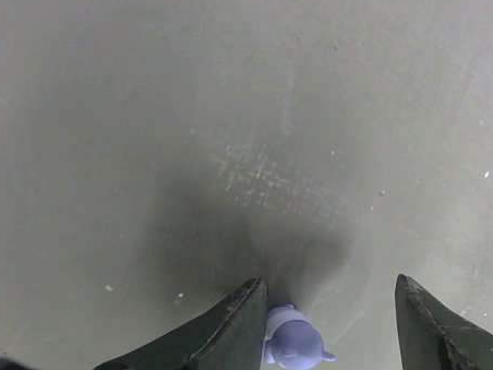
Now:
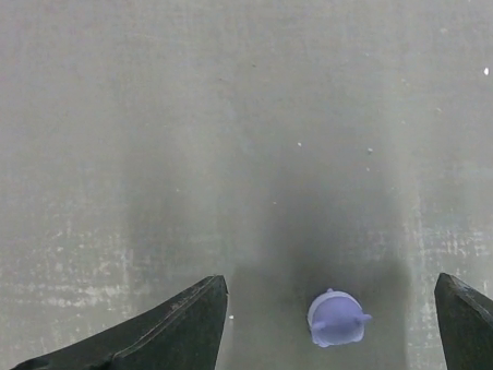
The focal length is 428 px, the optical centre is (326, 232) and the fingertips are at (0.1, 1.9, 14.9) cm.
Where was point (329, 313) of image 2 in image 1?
[300, 341]
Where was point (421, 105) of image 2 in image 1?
[435, 175]
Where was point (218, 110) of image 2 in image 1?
[279, 70]
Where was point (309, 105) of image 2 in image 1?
[359, 120]
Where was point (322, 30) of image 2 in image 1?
[406, 55]
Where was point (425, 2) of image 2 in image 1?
[483, 90]
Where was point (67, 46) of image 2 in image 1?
out of view
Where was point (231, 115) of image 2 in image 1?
[289, 84]
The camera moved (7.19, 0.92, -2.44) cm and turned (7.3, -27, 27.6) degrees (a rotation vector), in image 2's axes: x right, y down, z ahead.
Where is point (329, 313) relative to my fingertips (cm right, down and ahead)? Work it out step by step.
In image 1: (300, 341)
Lens distortion: small
Corrected for the turn = (300, 341) rotated by (-7.3, 27, -27.6) degrees = (589, 363)
Shift in x = 589 − 329 = 260 px
Pixels from centre = 589 − 326 = 263 px
Depth = (focal length × move right − pixels from centre × move ahead) ÷ shift = (428 × 7.19 − 263 × (-2.44)) ÷ 260 = (3077.32 − (-641.72)) ÷ 260 = 3719.04 ÷ 260 = 14.3 cm
Right of the camera = (x − centre x) × depth ÷ focal length = (329 − 326) × 14.3 ÷ 428 = 0.1 cm
Down from the camera = (y − centre y) × depth ÷ focal length = (313 − 232) × 14.3 ÷ 428 = 2.7 cm
From the fingertips = (right, down, depth) − fingertips = (0.1, 2.7, 14.3) − (0.1, 1.9, 14.9) = (0.0, 0.8, -0.6) cm
Between the fingers? yes
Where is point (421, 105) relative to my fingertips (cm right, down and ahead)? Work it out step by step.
In image 1: (435, 175)
Lens distortion: small
Corrected for the turn = (435, 175) rotated by (-7.3, 27, -27.6) degrees = (647, 111)
Shift in x = 647 − 421 = 226 px
Pixels from centre = 647 − 326 = 321 px
Depth = (focal length × move right − pixels from centre × move ahead) ÷ shift = (428 × 7.19 − 321 × (-2.44)) ÷ 226 = (3077.32 − (-783.24)) ÷ 226 = 3860.56 ÷ 226 = 17.1 cm
Right of the camera = (x − centre x) × depth ÷ focal length = (421 − 326) × 17.1 ÷ 428 = 3.8 cm
Down from the camera = (y − centre y) × depth ÷ focal length = (105 − 232) × 17.1 ÷ 428 = -5.1 cm
From the fingertips = (right, down, depth) − fingertips = (3.8, -5.1, 17.1) − (0.1, 1.9, 14.9) = (3.7, -7.0, 2.2) cm
Between the fingers? no
